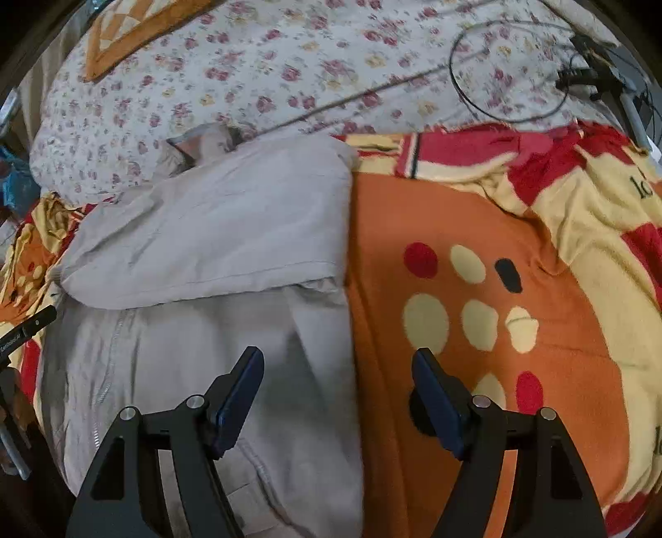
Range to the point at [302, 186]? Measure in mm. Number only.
187
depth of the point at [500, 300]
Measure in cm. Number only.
15.5
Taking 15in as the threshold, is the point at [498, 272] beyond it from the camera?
no
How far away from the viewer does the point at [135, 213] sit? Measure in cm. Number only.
21.4
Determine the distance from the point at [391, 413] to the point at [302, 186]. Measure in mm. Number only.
169
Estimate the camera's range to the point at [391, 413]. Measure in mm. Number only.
124
